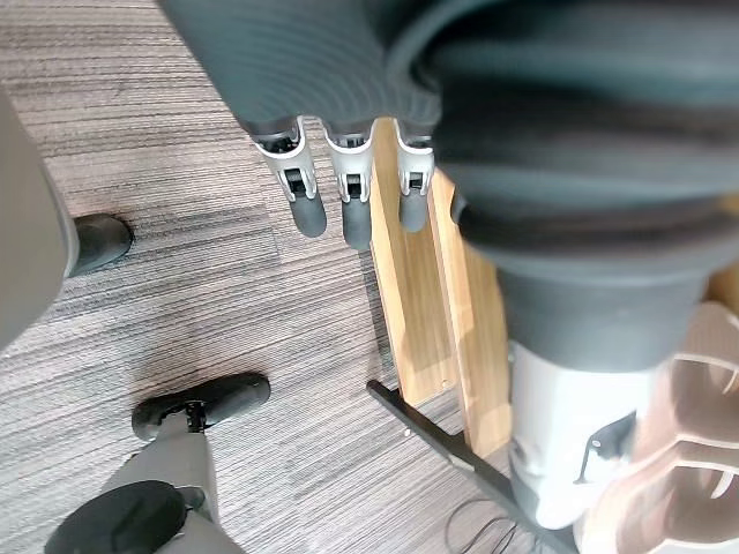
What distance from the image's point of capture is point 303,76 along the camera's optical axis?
0.219 feet

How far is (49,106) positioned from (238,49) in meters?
0.548

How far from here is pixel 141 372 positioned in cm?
50.4

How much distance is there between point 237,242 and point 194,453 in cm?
29.4

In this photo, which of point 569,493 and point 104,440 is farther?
point 104,440

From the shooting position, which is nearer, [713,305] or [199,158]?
[713,305]

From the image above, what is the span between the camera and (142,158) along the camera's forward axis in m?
0.470

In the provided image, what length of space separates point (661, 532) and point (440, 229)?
325 millimetres

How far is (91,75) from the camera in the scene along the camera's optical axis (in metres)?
0.433

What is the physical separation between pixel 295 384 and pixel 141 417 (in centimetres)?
22.4

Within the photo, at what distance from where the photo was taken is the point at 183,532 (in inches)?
9.92

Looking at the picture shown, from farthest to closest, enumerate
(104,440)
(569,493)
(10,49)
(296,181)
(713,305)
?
(104,440) → (10,49) → (713,305) → (296,181) → (569,493)

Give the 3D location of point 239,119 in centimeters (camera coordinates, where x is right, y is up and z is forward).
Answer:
(-3.4, 4.1, 8.5)

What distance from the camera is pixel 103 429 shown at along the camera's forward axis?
0.490 meters

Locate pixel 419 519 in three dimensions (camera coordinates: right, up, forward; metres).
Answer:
(0.089, -0.531, 0.804)

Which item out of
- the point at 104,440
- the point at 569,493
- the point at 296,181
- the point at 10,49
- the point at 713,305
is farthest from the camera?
the point at 104,440

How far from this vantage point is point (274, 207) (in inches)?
22.09

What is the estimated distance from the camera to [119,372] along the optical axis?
491 mm

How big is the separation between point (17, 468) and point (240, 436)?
276 mm

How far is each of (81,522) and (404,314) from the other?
44.2 cm

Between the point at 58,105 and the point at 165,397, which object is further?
the point at 165,397

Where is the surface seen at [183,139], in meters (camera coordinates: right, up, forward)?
(-0.275, 0.207, 0.488)

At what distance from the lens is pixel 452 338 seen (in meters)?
0.435
